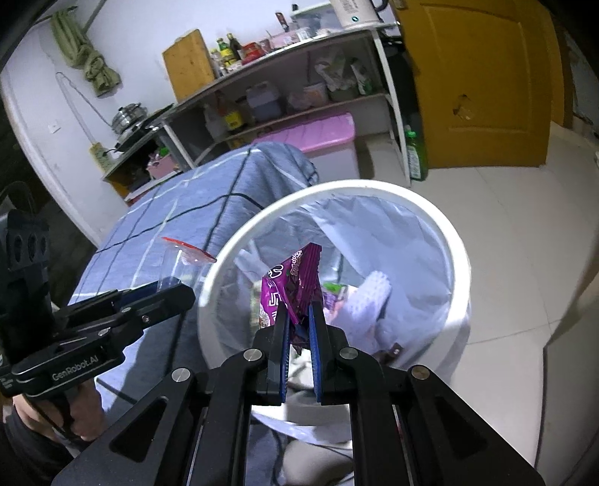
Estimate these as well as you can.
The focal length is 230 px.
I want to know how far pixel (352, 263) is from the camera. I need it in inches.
12.0 inches.
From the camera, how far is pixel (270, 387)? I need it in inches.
2.5 inches.
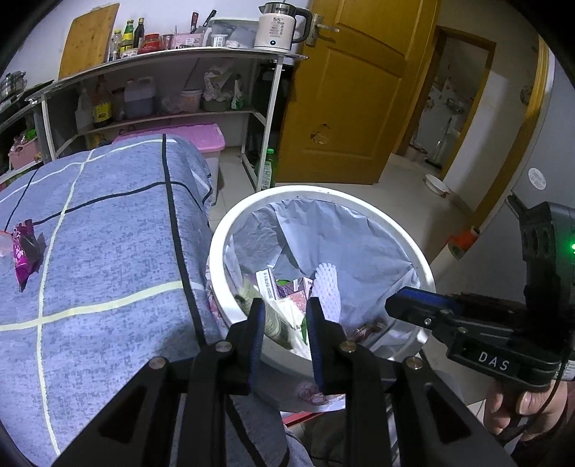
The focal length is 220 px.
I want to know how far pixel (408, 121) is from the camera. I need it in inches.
76.5 inches.
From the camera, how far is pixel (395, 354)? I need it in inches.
5.9 inches.
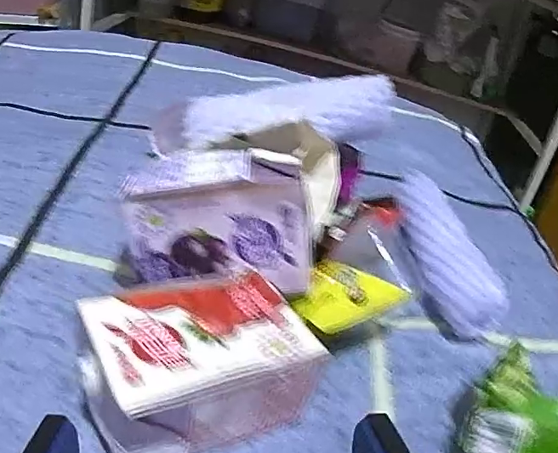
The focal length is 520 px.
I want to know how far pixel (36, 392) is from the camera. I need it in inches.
6.5 inches.
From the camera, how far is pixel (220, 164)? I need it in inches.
7.9 inches.
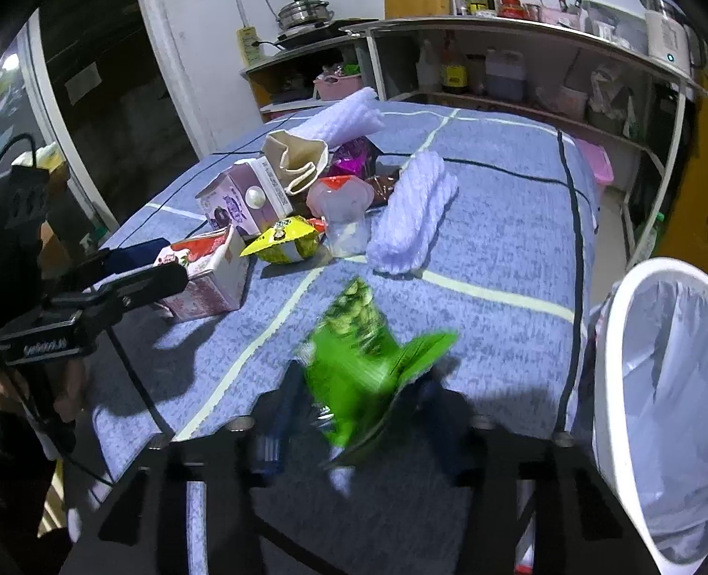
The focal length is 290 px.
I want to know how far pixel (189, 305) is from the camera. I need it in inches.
6.8 inches.
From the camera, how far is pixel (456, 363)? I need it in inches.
4.8 inches.
